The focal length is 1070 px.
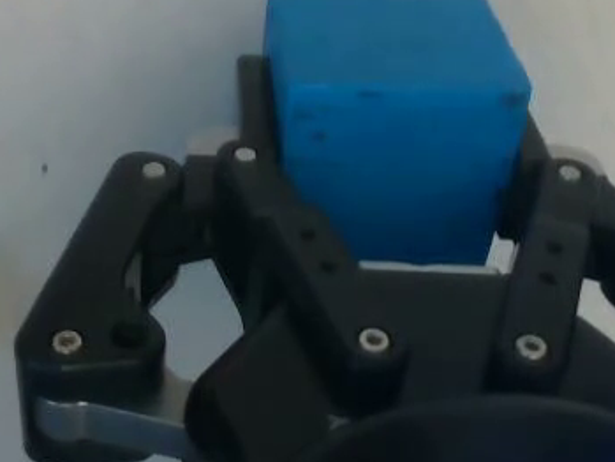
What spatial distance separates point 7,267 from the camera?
1.230ft

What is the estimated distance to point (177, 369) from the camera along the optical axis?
417mm

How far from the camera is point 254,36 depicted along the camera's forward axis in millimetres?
333

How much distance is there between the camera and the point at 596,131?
0.374m

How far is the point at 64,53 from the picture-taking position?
1.074 ft

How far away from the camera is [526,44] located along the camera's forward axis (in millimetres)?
349

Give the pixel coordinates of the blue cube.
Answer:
[393, 117]

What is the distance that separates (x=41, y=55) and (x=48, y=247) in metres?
0.075

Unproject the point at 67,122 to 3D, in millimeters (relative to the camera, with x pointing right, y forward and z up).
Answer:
(-77, 342, 35)

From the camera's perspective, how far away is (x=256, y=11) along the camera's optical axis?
12.92 inches

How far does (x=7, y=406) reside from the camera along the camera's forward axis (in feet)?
1.369

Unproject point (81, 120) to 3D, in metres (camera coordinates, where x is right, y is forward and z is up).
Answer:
(-0.073, 0.343, 0.035)
